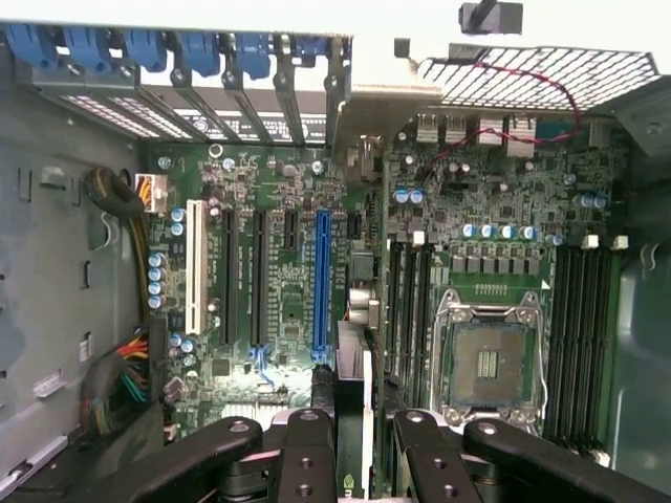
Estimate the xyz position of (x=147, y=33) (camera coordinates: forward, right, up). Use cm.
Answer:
(14.6, -6.7, 8.0)

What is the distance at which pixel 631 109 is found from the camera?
216 millimetres

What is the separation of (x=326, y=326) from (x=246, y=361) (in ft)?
0.193

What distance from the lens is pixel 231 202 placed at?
0.273 m

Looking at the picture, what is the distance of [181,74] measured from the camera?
0.529ft

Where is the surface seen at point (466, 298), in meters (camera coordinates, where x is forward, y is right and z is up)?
(0.281, 0.089, -0.028)

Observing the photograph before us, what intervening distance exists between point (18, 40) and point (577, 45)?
0.618 ft

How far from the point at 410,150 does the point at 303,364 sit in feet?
0.526

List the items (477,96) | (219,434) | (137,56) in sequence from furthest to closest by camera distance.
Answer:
(477,96), (137,56), (219,434)

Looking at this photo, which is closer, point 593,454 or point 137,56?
point 137,56

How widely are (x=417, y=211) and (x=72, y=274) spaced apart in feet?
0.668

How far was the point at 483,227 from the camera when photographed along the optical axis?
0.270 m

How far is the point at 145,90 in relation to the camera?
169 mm

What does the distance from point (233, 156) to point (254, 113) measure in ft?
0.251

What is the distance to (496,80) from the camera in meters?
0.188

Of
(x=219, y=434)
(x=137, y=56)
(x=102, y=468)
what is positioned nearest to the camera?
(x=219, y=434)

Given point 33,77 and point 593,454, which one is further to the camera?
point 593,454

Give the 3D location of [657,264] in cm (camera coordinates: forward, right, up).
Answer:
(25.5, 20.2, -0.5)

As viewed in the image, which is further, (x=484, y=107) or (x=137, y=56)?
(x=484, y=107)

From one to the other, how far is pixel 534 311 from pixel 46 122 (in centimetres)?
29.9

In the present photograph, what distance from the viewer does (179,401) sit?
11.07 inches

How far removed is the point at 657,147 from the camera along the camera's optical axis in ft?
0.718

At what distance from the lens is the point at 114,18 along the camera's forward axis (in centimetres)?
11.8
